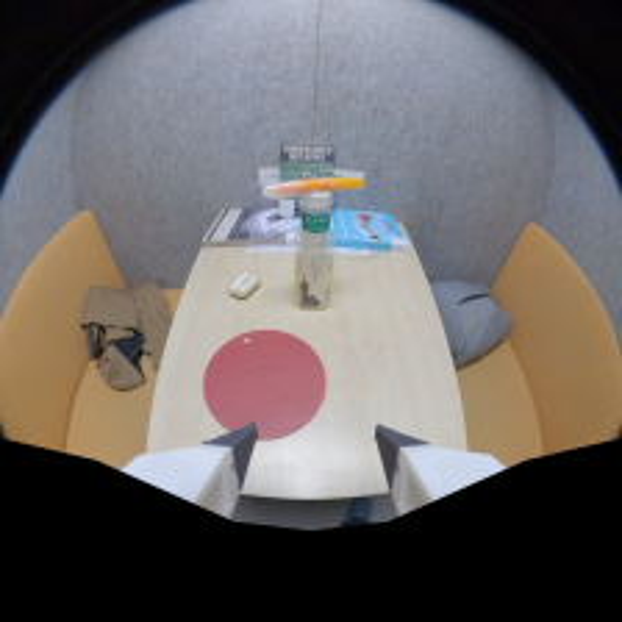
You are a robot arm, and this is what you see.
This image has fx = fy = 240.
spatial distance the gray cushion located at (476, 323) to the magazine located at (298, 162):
67 centimetres
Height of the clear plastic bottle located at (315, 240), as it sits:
20 centimetres
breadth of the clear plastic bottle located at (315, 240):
5 centimetres
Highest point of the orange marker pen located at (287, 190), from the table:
22 centimetres
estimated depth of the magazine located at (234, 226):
60 centimetres
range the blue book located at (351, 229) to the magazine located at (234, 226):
31 centimetres
